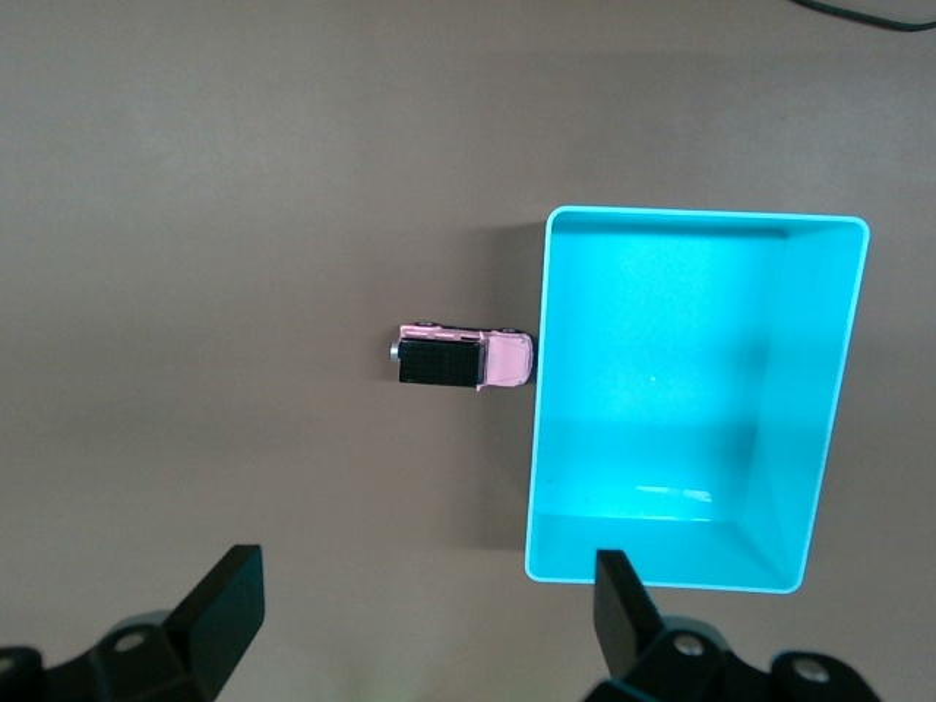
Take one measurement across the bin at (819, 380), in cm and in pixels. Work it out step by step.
True size ~ 24.1 cm
Opposite edges: (536, 389), (837, 408)
Size in the image = sqrt((837 - 536)**2 + (408 - 389)**2) = 302 px
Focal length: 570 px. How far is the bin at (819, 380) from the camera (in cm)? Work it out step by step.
Depth = focal length * true size / size in the image = 570 * 24.1 / 302 = 45.5 cm
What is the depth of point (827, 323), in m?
0.434
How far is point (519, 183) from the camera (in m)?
0.484
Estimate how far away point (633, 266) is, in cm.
49.7
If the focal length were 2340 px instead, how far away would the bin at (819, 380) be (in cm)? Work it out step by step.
Depth = focal length * true size / size in the image = 2340 * 24.1 / 302 = 186.7 cm
